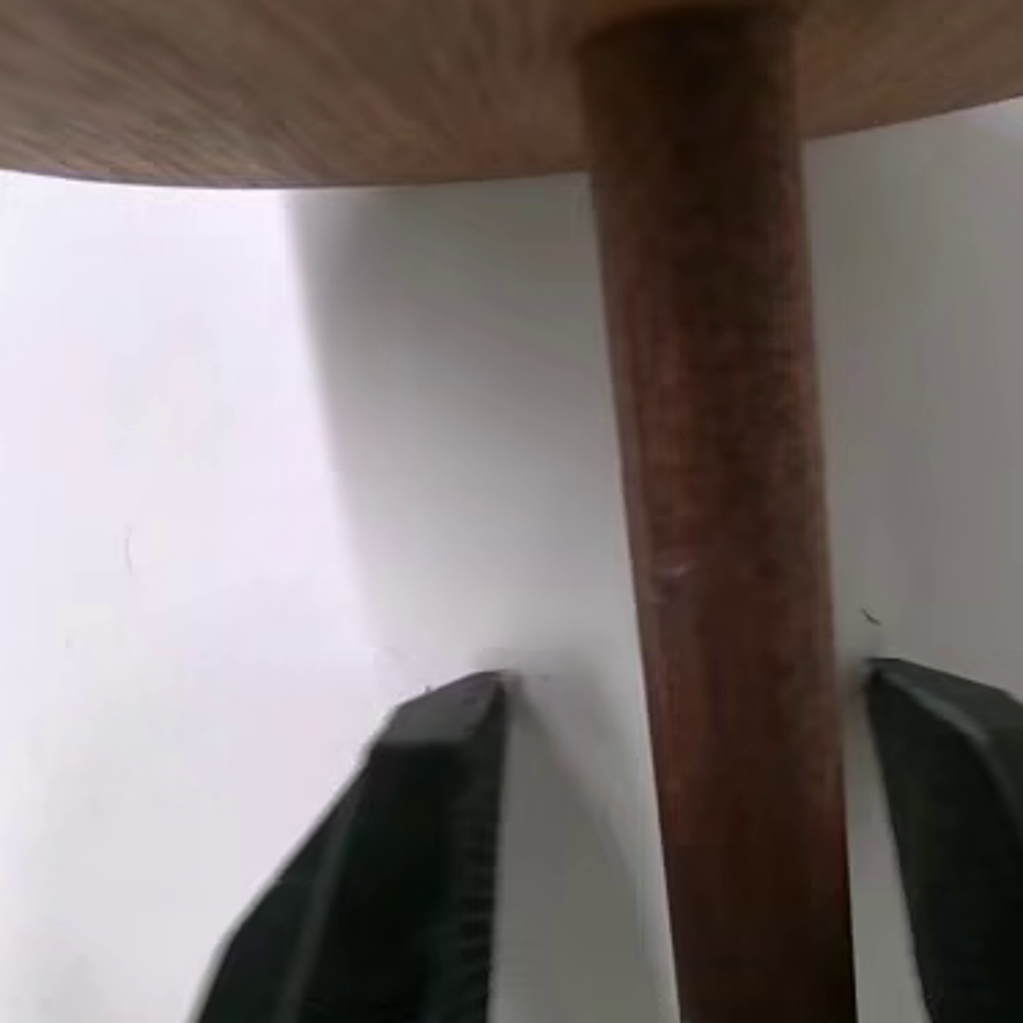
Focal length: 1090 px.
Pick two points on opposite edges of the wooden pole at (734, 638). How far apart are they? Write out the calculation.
Actual span ≈ 1.2 cm
Edges: (644, 646), (829, 631)
Span in pixels = √((829 - 644)² + (646 - 631)²) = 186 px
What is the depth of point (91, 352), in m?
0.103
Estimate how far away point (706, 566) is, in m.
0.068
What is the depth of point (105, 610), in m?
0.106
